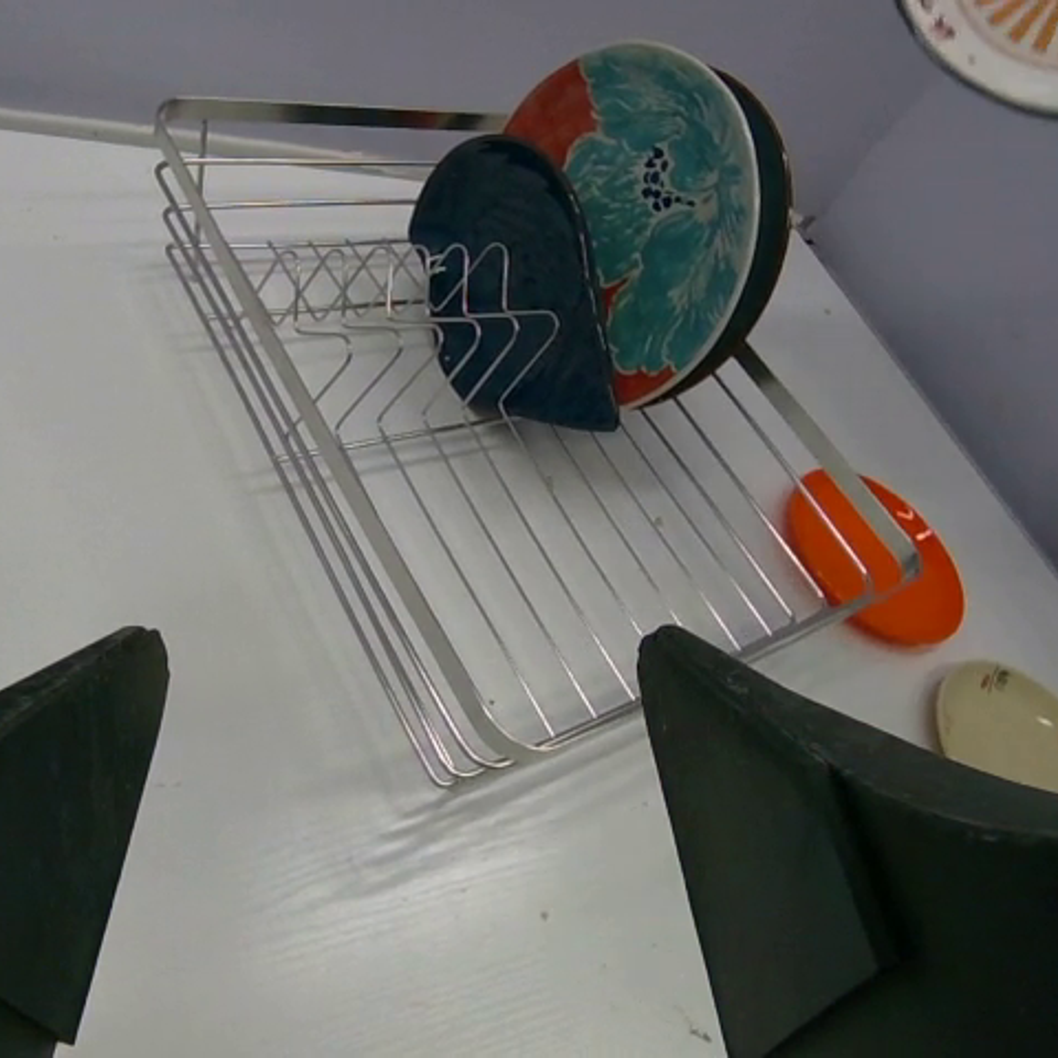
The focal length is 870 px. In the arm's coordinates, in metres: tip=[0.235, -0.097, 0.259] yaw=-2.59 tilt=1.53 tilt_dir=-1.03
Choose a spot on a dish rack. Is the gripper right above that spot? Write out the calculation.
Dish rack: at (501, 552)
Spot straight below the gripper: (202, 943)
Error right in the picture: about 0.141 m
Error up in the picture: about 0.226 m
Picture right, in the arm's axes = (cos(yaw), sin(yaw)) = (cos(-2.59), sin(-2.59)) = (-0.852, -0.524)
Picture up, in the arm's axes = (-sin(yaw), cos(yaw)) = (0.524, -0.852)
Move = error right * picture right + error up * picture up = 0.141 * (-0.852, -0.524) + 0.226 * (0.524, -0.852) = (-0.002, -0.266) m
New position = tip + move = (0.235, -0.097) + (-0.002, -0.266) = (0.233, -0.363) m
Distance to move = sqrt((-0.002)^2 + (-0.266)^2) = 0.266 m
Lined up (within 0.02 m)? 0.266 >= 0.02, so no
